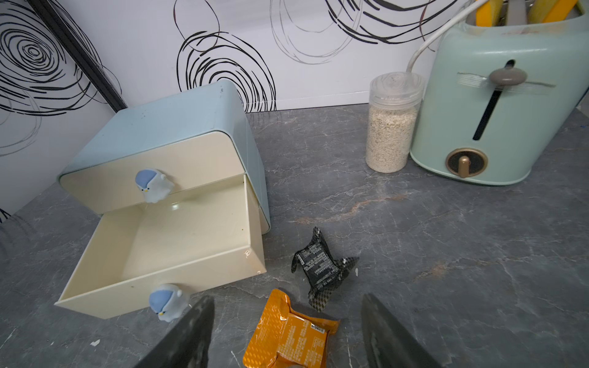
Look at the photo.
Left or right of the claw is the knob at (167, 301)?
Left.
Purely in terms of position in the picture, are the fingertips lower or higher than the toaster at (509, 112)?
Lower.
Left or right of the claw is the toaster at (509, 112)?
Right.
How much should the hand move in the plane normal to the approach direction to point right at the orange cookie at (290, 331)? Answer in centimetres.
0.1 cm right, 12.4 cm down.
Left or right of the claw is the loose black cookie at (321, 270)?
Right.
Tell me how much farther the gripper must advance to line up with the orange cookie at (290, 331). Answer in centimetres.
~5.7 cm.
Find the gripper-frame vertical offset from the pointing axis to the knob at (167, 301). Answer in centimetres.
7.0 cm down.
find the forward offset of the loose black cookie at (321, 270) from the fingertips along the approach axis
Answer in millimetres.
~104 mm.
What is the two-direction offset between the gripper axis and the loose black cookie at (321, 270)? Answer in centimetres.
3.6 cm right, 9.8 cm down.
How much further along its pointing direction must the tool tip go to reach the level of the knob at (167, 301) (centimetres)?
~4.9 cm.
